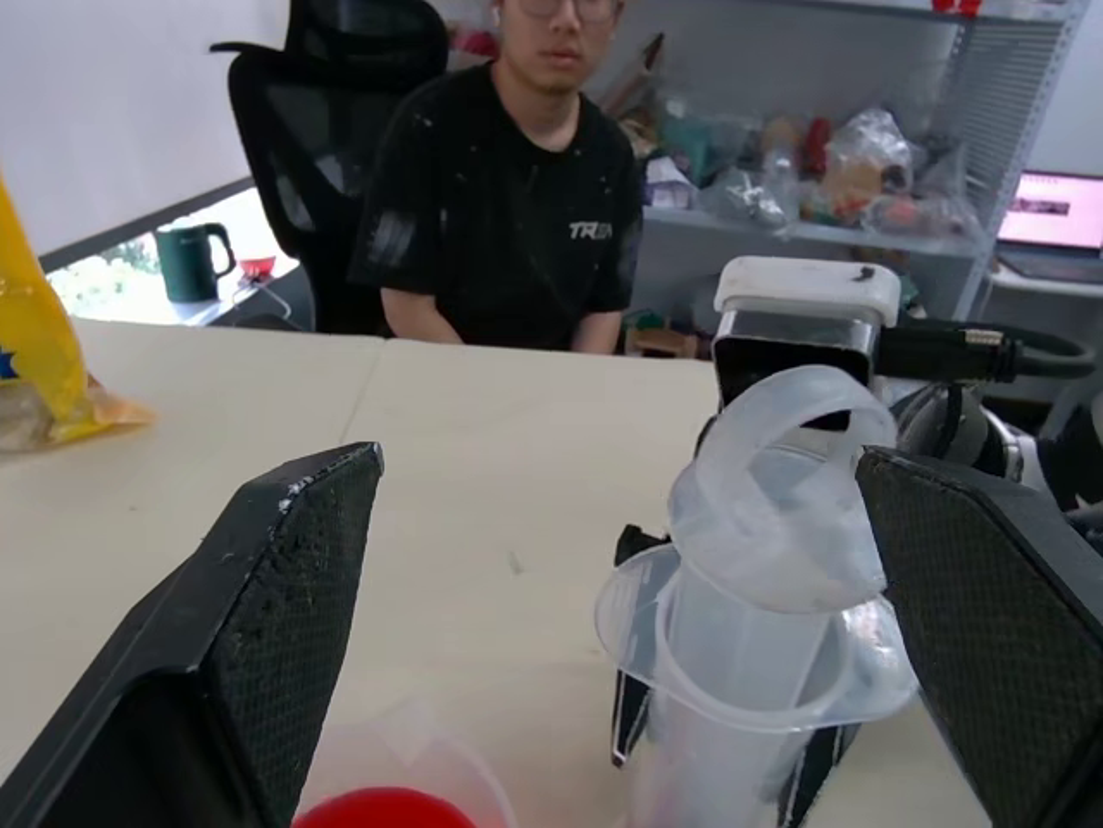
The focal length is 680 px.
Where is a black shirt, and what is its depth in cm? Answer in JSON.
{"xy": [488, 223], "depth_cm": 90.1}
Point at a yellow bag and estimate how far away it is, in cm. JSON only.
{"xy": [52, 404], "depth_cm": 47.1}
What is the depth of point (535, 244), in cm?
92.1
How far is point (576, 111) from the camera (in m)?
0.893
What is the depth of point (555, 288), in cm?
95.3
